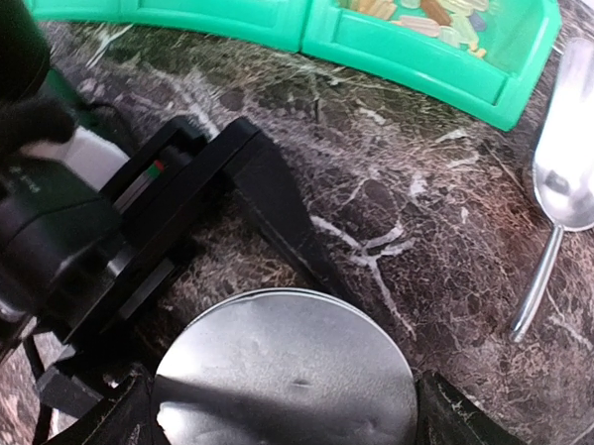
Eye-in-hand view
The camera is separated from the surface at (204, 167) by 10.4 cm.
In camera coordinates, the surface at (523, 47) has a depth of 13.5 cm.
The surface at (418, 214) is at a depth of 17.1 cm.
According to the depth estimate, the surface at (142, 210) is 10.0 cm from the camera.
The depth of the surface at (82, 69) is 19.8 cm.
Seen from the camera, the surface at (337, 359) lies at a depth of 9.0 cm.
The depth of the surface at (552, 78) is 19.5 cm.
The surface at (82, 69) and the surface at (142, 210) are 18.1 cm apart.
